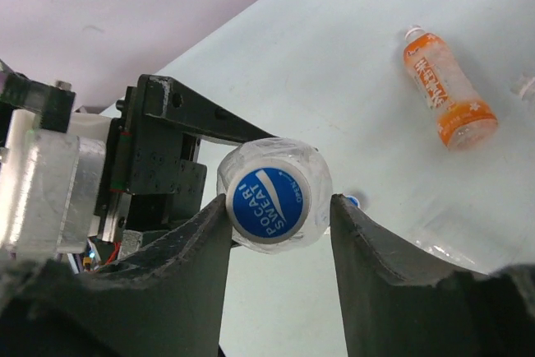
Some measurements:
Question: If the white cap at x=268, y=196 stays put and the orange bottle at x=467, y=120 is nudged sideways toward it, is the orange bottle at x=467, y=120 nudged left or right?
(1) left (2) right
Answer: 1

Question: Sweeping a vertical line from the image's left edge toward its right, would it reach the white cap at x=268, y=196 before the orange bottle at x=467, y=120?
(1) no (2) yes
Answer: 2

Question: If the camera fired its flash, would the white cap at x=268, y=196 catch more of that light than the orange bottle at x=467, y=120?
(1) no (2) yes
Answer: 2

